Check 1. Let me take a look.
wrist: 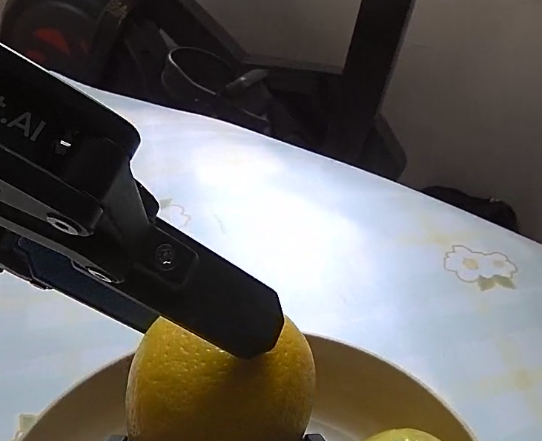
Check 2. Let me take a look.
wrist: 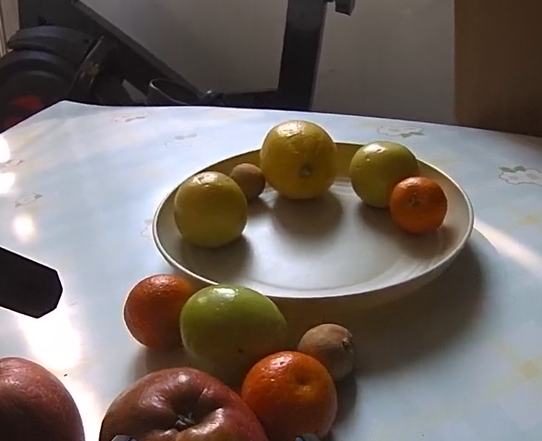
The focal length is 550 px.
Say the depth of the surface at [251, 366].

Roughly 22.3cm

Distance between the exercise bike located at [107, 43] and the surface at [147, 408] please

Roughly 99.3cm

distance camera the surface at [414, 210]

Roughly 33.2cm

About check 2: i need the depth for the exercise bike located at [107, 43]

Roughly 102.7cm

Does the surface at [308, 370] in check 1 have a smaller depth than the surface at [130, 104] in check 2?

Yes

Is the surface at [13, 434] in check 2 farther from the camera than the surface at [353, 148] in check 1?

No

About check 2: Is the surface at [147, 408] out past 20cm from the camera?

No

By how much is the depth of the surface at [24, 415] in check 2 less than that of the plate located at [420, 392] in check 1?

3.3cm

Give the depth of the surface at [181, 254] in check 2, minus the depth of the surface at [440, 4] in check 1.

-53.8cm

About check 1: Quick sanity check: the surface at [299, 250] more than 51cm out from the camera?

No

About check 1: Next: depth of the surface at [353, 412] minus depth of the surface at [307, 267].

Roughly -9.0cm

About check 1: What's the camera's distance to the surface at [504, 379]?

Roughly 24.5cm

